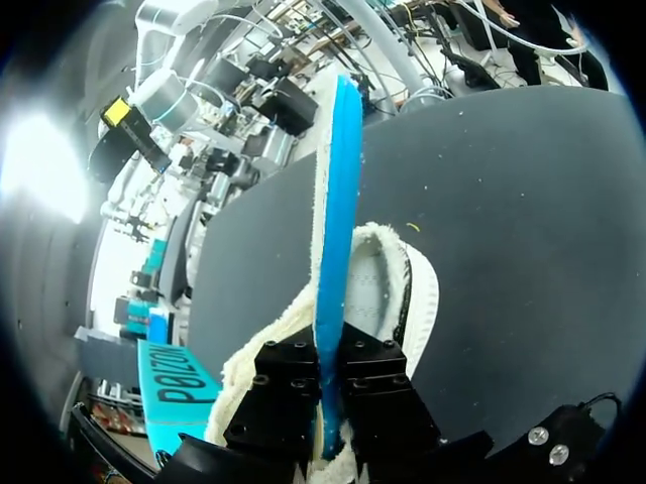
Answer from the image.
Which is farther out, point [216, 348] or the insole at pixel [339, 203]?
point [216, 348]
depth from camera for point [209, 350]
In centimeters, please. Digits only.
35.6
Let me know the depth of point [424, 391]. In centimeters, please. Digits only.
11.7
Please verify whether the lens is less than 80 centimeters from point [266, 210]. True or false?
true
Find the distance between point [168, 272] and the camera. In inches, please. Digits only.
46.8
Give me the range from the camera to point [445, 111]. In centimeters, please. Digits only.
17.0
